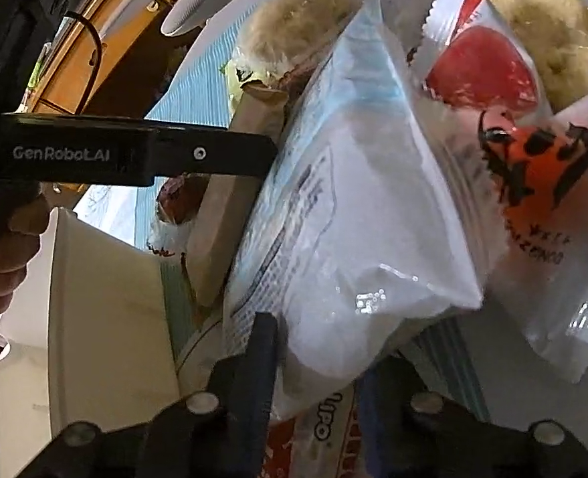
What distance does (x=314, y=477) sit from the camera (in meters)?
0.147

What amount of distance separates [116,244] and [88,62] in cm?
103.5

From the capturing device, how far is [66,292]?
0.205 meters

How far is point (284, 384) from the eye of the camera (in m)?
0.109

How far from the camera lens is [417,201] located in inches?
2.82

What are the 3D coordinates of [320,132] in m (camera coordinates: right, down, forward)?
(0.007, -0.027, 0.102)

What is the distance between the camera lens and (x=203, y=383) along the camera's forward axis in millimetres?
225

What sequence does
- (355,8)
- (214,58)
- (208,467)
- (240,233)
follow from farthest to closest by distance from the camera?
(214,58) → (355,8) → (240,233) → (208,467)

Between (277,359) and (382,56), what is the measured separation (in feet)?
0.272

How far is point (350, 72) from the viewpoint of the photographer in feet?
0.334

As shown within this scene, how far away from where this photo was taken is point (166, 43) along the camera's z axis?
148.9cm

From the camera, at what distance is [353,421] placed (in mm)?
146

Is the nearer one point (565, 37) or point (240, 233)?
point (565, 37)

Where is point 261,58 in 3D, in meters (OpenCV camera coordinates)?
(-0.020, -0.109, 0.232)

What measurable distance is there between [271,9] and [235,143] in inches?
4.97

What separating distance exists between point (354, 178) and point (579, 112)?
0.061m

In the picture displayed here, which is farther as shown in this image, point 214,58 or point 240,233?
point 214,58

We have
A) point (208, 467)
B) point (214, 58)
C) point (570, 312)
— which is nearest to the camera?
point (208, 467)

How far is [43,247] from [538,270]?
1.007 ft

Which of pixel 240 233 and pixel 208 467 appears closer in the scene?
pixel 208 467

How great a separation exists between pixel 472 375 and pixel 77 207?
529 mm

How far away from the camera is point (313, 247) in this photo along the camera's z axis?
95 mm

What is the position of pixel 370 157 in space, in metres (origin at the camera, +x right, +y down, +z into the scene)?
(0.015, -0.016, 0.081)
